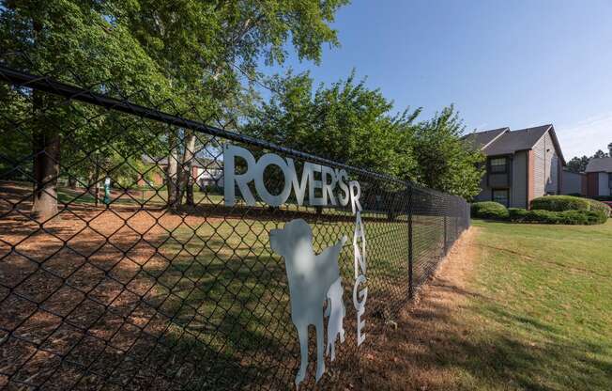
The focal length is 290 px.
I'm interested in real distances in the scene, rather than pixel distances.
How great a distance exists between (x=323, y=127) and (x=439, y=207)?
7350 millimetres

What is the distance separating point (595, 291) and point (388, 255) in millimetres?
3506

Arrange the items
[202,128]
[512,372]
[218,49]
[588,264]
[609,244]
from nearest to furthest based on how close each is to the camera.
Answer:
[202,128] < [512,372] < [588,264] < [609,244] < [218,49]

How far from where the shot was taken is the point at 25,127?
635cm

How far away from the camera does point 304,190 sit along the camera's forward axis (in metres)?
1.78

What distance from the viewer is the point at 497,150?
977 inches

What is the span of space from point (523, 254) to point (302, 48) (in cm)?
1265

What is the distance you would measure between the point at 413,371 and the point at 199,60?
513 inches

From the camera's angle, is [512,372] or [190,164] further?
[512,372]

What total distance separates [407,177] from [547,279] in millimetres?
8878

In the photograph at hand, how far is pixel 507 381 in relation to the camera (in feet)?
8.00

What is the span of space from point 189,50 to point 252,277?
9825mm

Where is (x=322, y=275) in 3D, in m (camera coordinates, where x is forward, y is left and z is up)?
(1.94, -0.11, -0.53)

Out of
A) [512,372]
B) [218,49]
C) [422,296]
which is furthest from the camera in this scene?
[218,49]

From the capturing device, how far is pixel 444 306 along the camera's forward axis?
152 inches

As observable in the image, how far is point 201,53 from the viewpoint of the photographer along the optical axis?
10516 mm

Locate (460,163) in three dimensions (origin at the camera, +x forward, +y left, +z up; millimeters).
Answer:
(14781, -7776, 1631)

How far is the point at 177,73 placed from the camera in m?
10.8

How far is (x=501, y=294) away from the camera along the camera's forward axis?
4395mm

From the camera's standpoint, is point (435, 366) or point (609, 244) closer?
point (435, 366)

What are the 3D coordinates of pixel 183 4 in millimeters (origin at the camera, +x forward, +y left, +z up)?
(9516, 3971, 6193)

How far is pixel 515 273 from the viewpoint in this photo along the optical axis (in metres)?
5.55

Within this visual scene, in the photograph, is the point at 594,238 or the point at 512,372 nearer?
the point at 512,372
